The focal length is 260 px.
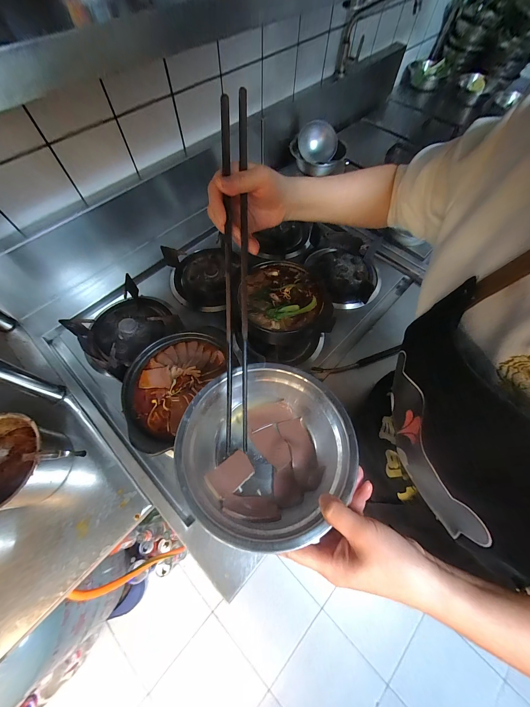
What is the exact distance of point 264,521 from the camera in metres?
0.267

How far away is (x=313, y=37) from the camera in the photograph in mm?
732

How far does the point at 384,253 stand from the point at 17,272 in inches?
39.16

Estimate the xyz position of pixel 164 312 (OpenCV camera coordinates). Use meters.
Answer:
(-0.251, -0.102, 0.642)

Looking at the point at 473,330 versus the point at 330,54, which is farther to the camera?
the point at 330,54

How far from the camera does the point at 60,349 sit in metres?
0.619

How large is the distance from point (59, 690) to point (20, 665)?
531 mm

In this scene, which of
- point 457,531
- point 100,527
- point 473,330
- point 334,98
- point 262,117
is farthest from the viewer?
point 334,98

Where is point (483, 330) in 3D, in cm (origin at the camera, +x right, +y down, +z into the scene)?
(19.5, -2.1, 22.9)

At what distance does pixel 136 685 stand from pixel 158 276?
1363mm

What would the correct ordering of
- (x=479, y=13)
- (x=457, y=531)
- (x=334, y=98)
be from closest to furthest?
(x=457, y=531)
(x=334, y=98)
(x=479, y=13)

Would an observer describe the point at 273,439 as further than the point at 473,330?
Yes

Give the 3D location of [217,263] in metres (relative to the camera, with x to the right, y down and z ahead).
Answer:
(-0.129, -0.246, 0.698)

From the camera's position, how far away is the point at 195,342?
47.9 cm

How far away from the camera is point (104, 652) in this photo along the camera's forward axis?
35.70 inches

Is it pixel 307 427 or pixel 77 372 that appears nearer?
pixel 307 427

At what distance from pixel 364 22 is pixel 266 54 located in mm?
466

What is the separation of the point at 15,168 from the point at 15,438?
20.22 inches

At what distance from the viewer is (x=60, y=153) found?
52.0cm

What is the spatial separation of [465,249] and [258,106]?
1.071m

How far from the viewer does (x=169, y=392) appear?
1.440 feet

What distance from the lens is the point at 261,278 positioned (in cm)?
51.4

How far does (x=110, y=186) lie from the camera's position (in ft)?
2.042
